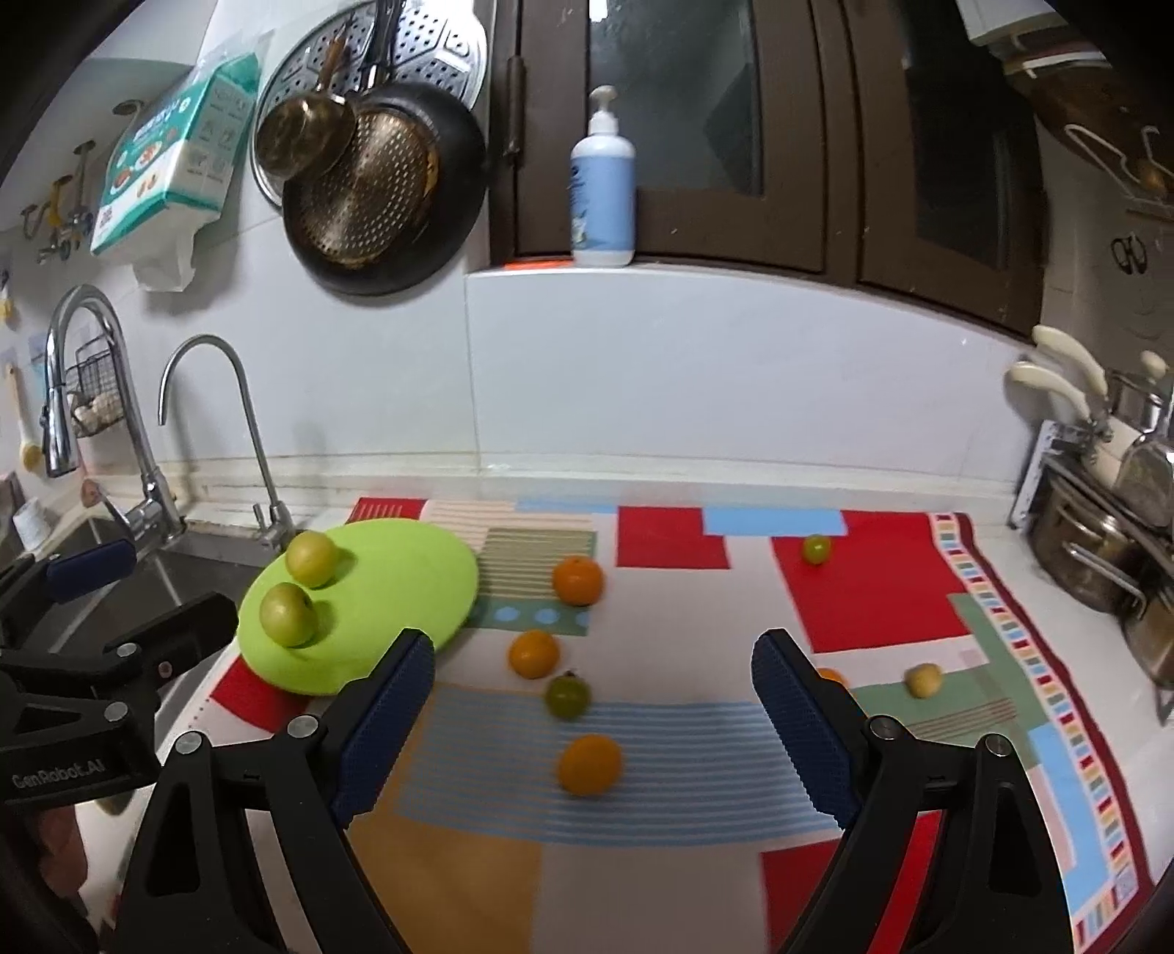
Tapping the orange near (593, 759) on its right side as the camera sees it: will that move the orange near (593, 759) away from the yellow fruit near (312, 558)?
No

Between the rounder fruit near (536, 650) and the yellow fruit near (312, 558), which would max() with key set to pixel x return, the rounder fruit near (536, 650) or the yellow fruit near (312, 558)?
The rounder fruit

